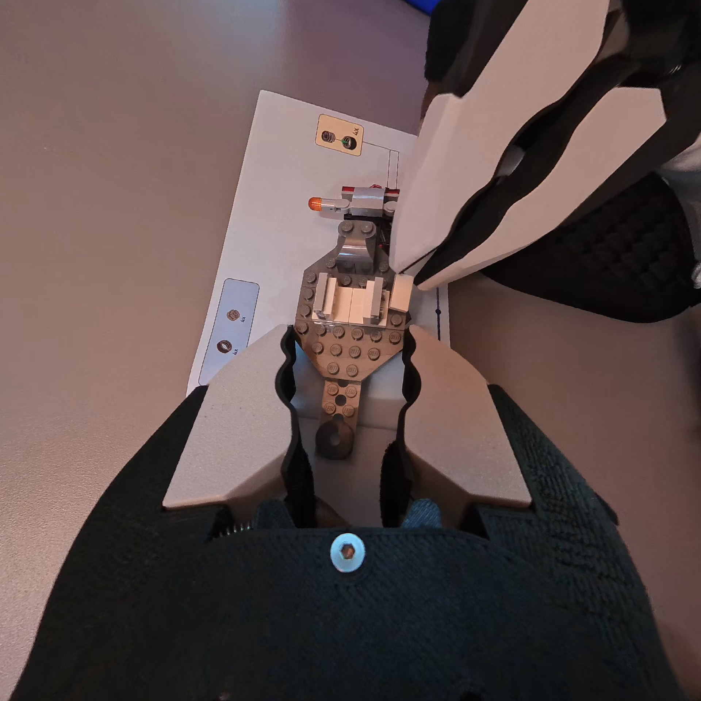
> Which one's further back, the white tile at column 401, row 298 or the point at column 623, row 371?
The point at column 623, row 371.
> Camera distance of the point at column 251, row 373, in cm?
9.6 centimetres.
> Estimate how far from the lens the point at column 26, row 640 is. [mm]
101 millimetres.
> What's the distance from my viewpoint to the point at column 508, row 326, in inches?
7.0 inches.
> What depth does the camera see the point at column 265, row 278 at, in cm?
15.3 centimetres.
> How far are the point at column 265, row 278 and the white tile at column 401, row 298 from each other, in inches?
2.9 inches.
